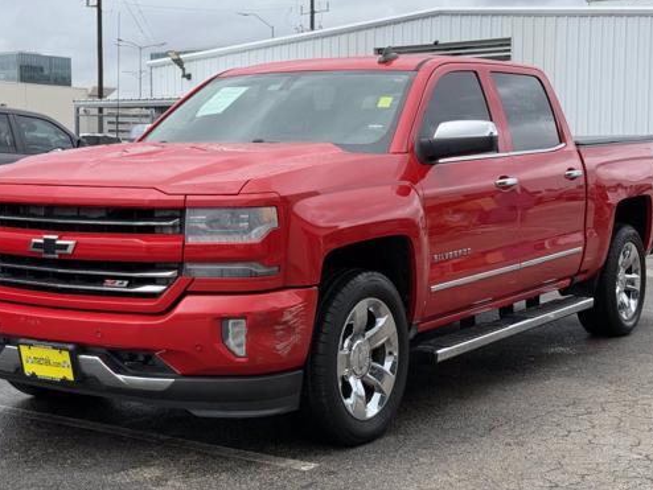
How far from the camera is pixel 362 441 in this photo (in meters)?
4.86

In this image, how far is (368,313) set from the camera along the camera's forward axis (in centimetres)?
493

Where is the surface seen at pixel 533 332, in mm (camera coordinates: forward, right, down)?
(8074, 1606, 678)

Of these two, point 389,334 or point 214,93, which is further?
point 214,93

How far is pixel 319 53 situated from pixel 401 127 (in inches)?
993

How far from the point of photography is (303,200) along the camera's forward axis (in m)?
4.48

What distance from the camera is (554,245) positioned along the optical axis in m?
6.57

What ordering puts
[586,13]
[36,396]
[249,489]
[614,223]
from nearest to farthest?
[249,489]
[36,396]
[614,223]
[586,13]

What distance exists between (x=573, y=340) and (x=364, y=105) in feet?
9.83

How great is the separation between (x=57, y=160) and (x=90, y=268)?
2.65 ft

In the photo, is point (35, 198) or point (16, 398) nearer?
point (35, 198)

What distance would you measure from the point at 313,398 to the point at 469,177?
5.59 ft

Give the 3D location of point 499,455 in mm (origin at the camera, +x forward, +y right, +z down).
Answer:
(4781, 794, 968)

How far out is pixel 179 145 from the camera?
550 centimetres

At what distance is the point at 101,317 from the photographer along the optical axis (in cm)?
435

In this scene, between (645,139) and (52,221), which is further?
(645,139)

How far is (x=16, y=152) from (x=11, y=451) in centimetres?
820

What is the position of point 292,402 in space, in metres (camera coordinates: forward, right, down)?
(4.50, -0.15, 0.69)

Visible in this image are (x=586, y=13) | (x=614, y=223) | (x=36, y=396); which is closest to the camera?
(x=36, y=396)

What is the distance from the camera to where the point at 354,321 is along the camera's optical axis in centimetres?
480

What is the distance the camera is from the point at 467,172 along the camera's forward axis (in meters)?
5.64

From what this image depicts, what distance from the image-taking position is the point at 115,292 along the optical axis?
439 cm

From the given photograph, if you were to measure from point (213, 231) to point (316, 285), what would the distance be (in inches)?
21.5
